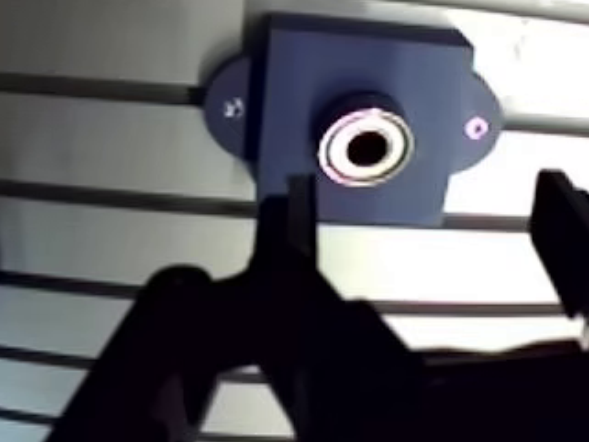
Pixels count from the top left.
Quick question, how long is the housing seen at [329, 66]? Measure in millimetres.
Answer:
119 millimetres
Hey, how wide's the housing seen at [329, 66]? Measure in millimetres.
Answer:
79 millimetres
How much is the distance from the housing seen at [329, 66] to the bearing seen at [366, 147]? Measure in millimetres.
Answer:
34 millimetres
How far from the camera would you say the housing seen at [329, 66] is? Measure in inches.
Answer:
9.9 inches
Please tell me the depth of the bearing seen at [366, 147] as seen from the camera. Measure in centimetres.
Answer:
26.2 centimetres
